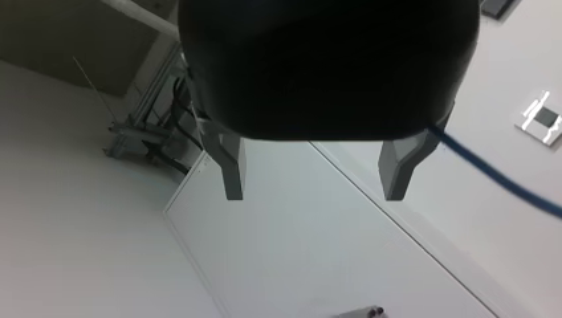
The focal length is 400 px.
Q1. Compute the depth of pixel (97, 167) in camera coordinates. Round it.
A1. 1.7 m

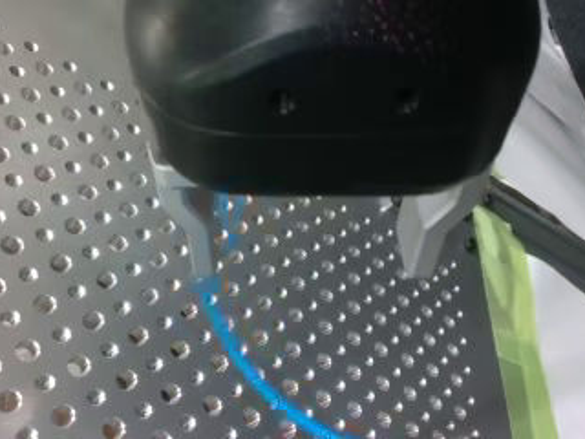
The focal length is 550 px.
Q2. Compute the depth of pixel (264, 344) in camera coordinates. Round it.
A2. 0.3 m

